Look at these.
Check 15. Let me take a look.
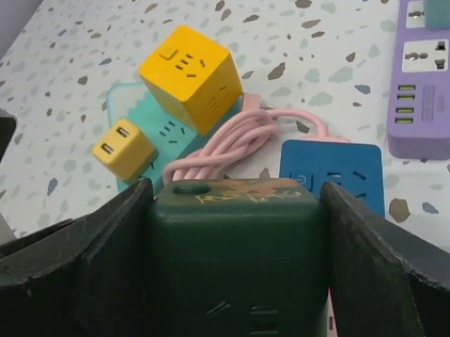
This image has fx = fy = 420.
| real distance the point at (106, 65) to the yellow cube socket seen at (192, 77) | 25.9 cm |
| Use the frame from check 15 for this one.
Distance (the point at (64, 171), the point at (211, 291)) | 38.3 cm |
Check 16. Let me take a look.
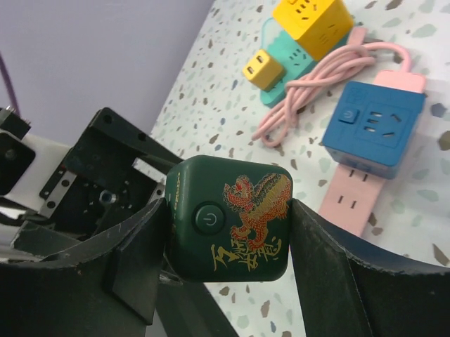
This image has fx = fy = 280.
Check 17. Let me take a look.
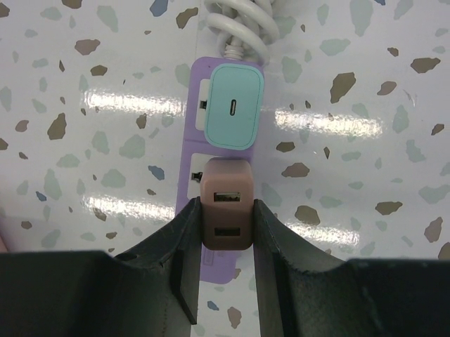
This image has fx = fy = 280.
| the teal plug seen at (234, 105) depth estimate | 14.0 cm |
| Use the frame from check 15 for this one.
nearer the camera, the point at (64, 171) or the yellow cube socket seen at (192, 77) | The yellow cube socket seen at (192, 77) |
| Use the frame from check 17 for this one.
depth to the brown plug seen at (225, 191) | 13.1 cm |
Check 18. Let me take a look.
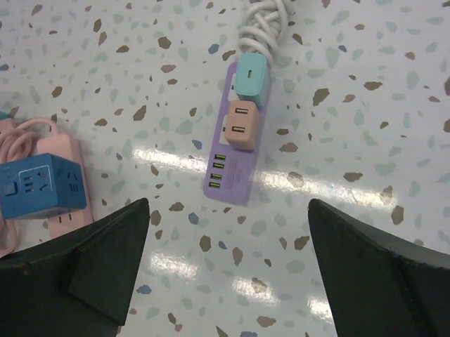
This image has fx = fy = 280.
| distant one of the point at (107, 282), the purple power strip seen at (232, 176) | The purple power strip seen at (232, 176) |
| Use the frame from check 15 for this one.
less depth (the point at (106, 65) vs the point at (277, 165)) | The point at (277, 165) |
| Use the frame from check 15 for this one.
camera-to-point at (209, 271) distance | 12.7 cm |
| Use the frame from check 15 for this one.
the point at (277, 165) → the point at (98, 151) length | 14.8 cm |
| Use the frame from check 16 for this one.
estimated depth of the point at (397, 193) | 26.5 cm |
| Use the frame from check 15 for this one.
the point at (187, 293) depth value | 12.7 cm |
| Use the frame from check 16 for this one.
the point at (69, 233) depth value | 23.3 cm |
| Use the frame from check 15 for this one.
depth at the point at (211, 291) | 12.8 cm |
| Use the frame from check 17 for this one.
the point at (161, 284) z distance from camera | 6.0 cm |
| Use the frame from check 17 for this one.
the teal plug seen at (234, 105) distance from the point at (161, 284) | 10.1 cm |
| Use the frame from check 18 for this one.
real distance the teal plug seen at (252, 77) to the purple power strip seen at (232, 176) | 10.3 cm |
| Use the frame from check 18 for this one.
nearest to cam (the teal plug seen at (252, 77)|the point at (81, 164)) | The teal plug seen at (252, 77) |
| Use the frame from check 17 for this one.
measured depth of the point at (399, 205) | 21.3 cm |
